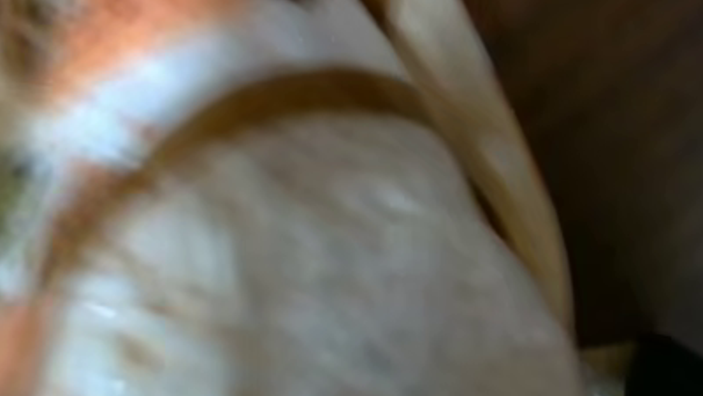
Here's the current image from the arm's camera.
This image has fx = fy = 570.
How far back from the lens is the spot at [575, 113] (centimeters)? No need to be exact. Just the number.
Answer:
8
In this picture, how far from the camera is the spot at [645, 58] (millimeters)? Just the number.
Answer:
79
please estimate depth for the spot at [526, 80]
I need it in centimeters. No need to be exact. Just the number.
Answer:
8
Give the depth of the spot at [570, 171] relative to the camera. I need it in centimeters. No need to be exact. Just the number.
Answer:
9
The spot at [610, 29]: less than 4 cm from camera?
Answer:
no
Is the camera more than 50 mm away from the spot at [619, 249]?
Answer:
yes
